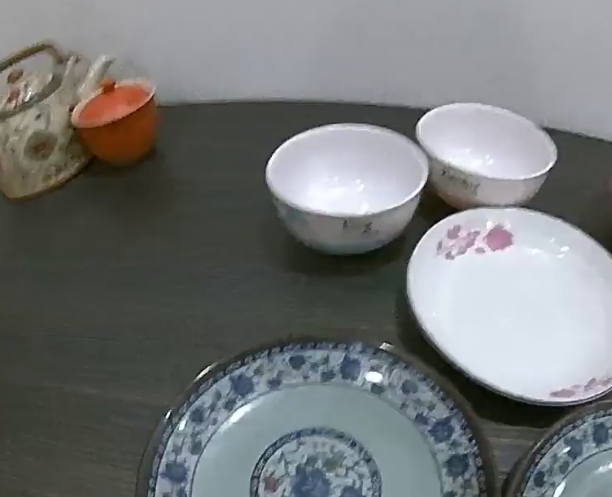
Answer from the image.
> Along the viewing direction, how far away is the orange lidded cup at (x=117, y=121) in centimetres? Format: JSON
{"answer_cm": 46.6}
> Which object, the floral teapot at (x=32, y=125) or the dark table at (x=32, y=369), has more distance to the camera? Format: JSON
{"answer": "floral teapot"}
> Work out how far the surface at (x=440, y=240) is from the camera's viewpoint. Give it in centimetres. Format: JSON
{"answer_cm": 38.0}
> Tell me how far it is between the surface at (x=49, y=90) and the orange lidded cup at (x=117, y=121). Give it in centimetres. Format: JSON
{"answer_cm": 9.7}
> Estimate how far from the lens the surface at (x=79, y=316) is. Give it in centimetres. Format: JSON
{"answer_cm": 38.3}
